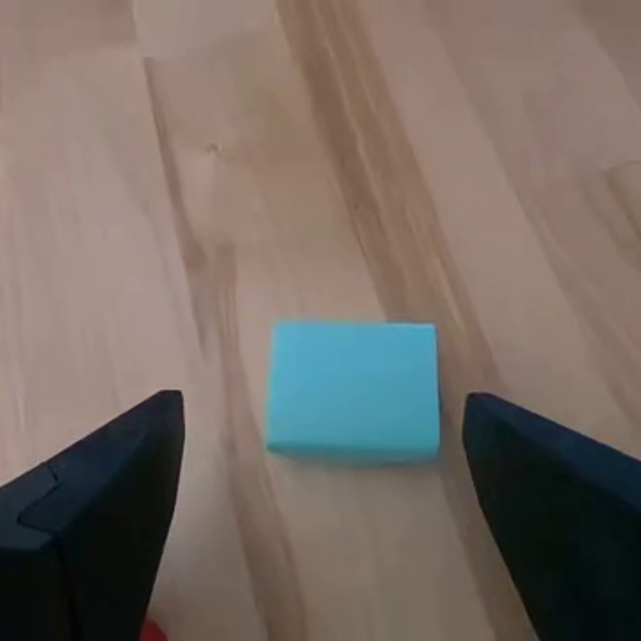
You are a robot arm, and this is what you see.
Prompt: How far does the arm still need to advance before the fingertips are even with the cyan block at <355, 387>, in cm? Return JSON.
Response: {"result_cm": 1.5}

